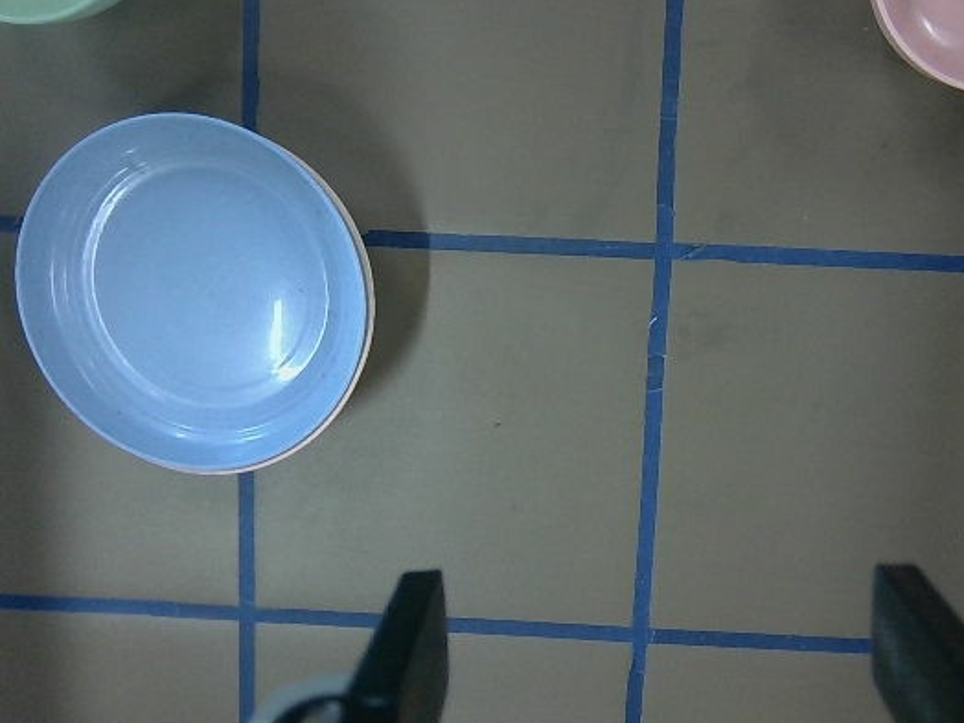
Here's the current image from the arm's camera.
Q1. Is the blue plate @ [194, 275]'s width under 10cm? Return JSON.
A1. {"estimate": false}

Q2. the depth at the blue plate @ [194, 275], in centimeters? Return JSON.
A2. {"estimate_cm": 50.3}

